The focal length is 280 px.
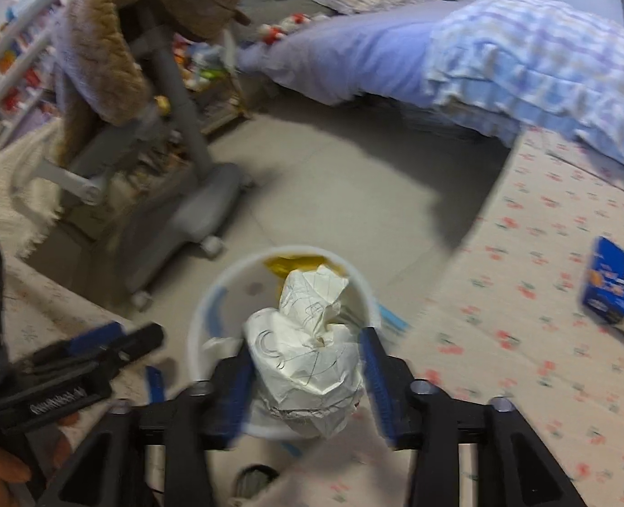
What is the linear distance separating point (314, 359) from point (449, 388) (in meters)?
0.123

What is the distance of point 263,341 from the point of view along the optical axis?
0.309ft

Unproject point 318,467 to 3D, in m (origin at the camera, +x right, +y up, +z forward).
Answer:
(0.004, -0.145, 0.150)

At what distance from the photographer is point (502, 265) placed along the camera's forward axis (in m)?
0.189

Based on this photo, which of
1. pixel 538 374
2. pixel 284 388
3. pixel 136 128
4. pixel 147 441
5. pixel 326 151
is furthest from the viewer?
pixel 326 151

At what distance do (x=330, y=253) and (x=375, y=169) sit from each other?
60.9 centimetres

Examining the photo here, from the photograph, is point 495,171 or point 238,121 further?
point 238,121

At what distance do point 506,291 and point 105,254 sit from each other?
5.124 feet

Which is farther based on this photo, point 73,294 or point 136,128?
point 136,128

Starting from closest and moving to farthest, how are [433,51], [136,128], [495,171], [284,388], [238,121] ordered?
[284,388] < [433,51] < [136,128] < [495,171] < [238,121]

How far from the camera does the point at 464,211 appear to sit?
1.967 ft

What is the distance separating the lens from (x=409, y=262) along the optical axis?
575 millimetres

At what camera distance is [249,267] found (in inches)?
11.40

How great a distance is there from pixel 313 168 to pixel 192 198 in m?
0.414

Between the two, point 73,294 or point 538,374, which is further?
point 73,294

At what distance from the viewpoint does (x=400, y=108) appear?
80.3 centimetres

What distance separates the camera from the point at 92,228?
122.2 cm

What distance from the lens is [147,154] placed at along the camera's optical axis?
126.3 cm

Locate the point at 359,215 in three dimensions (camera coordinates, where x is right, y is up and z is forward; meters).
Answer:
(0.120, 0.097, 0.704)

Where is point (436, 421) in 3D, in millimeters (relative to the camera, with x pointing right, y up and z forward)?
(31, -41, 55)

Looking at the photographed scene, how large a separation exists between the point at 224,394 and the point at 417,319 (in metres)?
0.159

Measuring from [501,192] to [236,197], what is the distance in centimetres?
88.2

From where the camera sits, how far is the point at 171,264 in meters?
0.874
